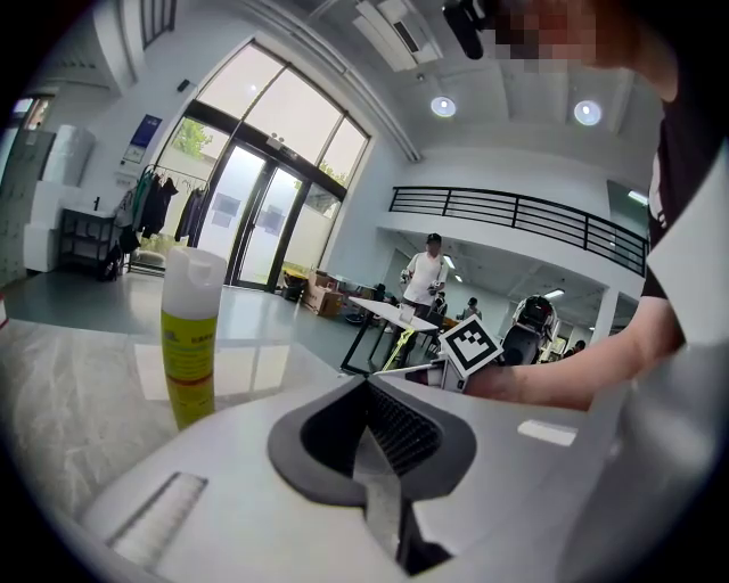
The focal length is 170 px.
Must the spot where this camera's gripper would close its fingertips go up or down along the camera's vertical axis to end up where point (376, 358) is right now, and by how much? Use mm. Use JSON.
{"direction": "down", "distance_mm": 820}

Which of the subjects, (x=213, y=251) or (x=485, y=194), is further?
(x=485, y=194)

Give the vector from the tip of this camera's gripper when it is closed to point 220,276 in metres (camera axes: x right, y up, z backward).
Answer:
(-0.137, 0.067, -0.018)

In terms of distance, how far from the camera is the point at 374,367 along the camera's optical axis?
1873 mm

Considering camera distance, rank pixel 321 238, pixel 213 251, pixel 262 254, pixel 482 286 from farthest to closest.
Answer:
pixel 482 286, pixel 321 238, pixel 262 254, pixel 213 251

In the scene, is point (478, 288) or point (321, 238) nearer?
point (321, 238)

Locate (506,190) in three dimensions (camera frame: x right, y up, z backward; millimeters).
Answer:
(2917, 2060, -2633)

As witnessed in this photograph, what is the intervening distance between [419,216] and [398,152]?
217.8cm

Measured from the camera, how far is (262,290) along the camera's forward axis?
3050 mm

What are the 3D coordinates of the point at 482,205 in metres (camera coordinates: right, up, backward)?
(2.456, 1.776, -2.947)

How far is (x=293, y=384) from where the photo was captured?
341mm

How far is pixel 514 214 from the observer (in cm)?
252.4

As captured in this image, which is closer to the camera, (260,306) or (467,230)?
(260,306)

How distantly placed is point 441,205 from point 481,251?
1.39 metres

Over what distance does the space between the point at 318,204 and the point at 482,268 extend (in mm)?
4637

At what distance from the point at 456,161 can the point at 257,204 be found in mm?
4520

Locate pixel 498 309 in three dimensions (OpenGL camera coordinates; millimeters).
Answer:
(5196, -717, -5661)

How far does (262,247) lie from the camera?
110.65 inches

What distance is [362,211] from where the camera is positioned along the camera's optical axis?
3.84 m

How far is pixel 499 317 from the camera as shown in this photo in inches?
220.86

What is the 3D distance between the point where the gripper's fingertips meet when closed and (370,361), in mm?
2053

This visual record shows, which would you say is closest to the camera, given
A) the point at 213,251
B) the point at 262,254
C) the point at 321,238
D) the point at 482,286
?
the point at 213,251

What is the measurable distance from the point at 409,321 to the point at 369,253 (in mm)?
3402

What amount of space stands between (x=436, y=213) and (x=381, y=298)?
2548 mm

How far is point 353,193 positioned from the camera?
349.6cm

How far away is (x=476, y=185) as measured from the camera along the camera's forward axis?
3031 millimetres

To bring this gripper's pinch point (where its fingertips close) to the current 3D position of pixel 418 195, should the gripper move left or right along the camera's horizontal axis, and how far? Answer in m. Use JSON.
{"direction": "right", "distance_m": 1.368}
